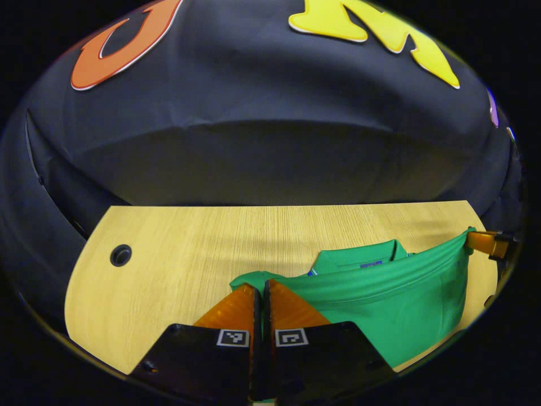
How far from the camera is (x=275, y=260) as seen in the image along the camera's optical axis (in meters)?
0.230

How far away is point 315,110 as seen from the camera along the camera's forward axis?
17.1cm

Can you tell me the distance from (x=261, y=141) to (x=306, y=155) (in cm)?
6.1

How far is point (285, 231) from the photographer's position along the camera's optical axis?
0.269 m

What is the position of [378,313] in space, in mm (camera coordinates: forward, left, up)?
(148, -131, -149)

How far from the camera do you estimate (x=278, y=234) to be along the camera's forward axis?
26.5 centimetres

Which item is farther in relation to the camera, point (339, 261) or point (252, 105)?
point (339, 261)

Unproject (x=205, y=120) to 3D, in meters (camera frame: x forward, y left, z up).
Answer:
(0.177, 0.073, 0.107)

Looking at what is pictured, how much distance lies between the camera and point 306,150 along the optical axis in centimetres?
21.3

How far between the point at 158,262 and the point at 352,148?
326mm

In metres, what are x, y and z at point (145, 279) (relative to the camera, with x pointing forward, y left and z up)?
(0.190, 0.177, -0.123)

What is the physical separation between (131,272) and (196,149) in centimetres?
22.9

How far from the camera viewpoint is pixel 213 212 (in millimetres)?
298

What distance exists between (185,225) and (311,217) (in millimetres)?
210

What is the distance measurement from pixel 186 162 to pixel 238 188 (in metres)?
0.088

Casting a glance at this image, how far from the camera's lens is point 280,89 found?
0.152m

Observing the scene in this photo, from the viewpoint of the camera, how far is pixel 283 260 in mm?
230

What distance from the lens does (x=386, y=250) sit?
0.223 metres

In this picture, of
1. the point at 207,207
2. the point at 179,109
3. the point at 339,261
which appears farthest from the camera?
the point at 207,207

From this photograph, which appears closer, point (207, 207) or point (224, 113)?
point (224, 113)

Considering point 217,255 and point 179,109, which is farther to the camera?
point 217,255

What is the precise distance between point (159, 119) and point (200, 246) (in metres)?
0.206

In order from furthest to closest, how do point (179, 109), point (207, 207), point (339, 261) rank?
1. point (207, 207)
2. point (339, 261)
3. point (179, 109)
